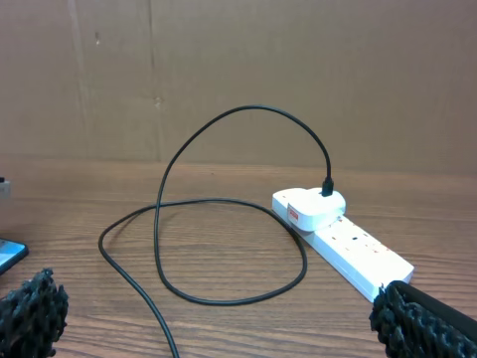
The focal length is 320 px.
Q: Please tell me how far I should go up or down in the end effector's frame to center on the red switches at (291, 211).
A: 13.5 cm down
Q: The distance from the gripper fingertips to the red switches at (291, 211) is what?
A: 32.0 cm
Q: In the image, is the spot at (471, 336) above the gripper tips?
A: no
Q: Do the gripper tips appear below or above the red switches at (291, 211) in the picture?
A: below
